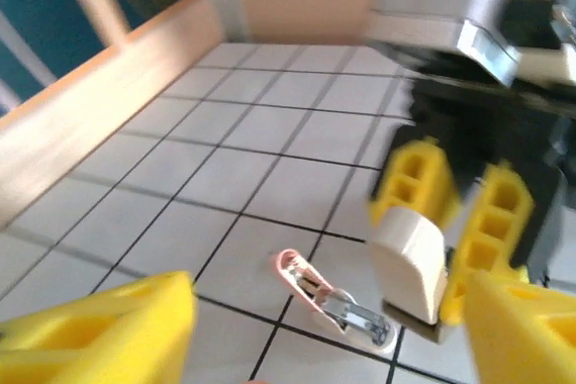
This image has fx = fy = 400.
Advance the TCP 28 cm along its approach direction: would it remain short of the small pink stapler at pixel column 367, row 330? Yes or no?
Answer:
No
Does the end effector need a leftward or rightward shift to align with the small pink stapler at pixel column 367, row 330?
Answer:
Right
